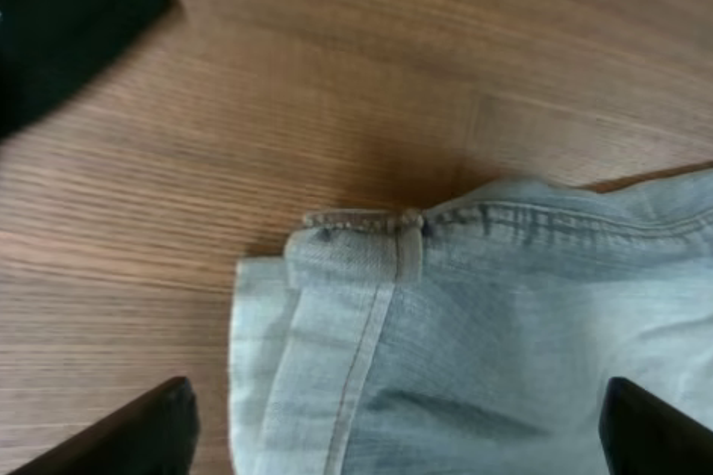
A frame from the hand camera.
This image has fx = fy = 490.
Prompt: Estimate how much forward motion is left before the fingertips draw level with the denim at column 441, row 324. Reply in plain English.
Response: The axial distance from the jaws to the denim at column 441, row 324 is 10.4 centimeters.

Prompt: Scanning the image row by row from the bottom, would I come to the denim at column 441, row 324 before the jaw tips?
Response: No.

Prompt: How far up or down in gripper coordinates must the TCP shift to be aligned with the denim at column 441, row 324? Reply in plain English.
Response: The gripper's vertical error to the denim at column 441, row 324, expressed in its own frame, is 6.1 centimeters down.

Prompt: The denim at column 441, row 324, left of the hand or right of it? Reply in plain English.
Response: Relative to the gripper, the denim at column 441, row 324 is on the right.

